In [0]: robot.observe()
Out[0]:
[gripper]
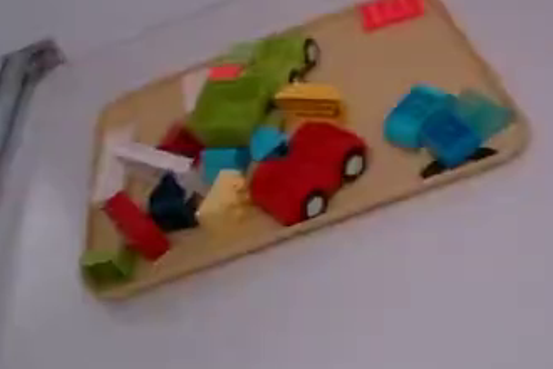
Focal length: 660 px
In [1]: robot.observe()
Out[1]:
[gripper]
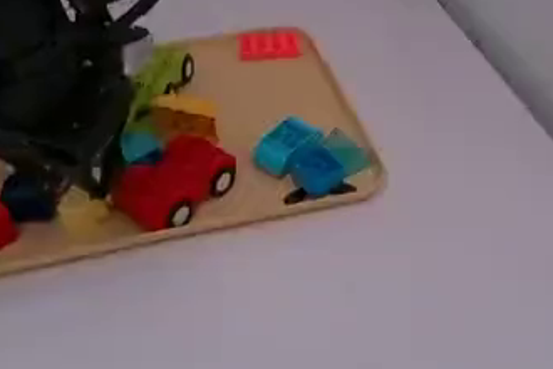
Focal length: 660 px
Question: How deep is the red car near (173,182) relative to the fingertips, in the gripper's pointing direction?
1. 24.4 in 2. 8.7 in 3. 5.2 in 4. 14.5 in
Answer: 4.

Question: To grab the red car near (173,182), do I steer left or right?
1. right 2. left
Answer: 2.

